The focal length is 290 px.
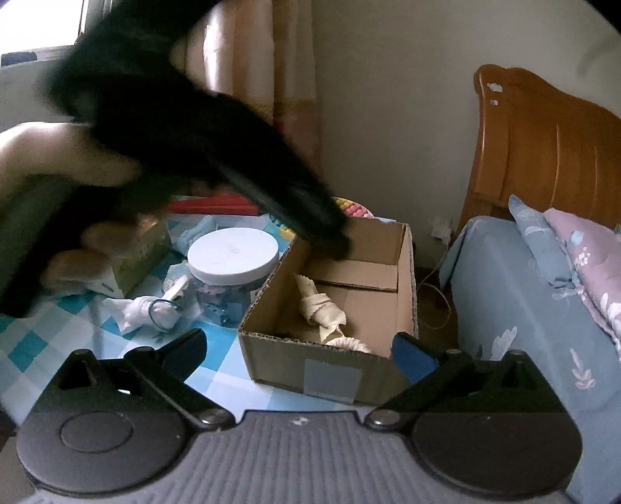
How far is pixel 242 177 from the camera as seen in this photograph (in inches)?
3.30

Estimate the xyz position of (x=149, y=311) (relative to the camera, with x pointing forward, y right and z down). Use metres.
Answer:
(0.252, -0.149, 0.044)

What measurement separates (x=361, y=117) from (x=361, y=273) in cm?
89.7

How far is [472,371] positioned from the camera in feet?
0.279

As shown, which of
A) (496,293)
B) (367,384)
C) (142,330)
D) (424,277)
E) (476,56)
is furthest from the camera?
(424,277)

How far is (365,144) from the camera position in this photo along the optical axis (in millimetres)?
1077

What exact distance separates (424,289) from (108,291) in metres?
1.184

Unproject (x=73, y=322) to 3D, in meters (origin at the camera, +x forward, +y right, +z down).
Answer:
(0.273, -0.286, 0.070)

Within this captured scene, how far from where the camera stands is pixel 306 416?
6.2 cm

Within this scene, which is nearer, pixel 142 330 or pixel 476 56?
pixel 142 330

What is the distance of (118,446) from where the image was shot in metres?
0.042

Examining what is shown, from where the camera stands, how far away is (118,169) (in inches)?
2.91

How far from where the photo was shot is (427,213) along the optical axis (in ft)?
3.793

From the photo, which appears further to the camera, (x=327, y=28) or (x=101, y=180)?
(x=327, y=28)

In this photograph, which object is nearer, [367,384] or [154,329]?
[367,384]

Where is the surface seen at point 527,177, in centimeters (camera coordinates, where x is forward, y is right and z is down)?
(79.3, 83.2, -32.9)

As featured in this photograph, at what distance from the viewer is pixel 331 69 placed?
3.098 ft

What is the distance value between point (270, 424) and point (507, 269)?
2.594ft

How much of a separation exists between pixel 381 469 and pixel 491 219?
3.559ft

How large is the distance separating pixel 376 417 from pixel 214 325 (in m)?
0.261

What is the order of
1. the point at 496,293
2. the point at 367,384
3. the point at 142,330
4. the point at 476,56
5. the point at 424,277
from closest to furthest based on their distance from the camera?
the point at 367,384 → the point at 142,330 → the point at 496,293 → the point at 476,56 → the point at 424,277

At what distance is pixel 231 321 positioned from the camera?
0.291 m

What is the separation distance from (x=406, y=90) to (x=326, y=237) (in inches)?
44.32
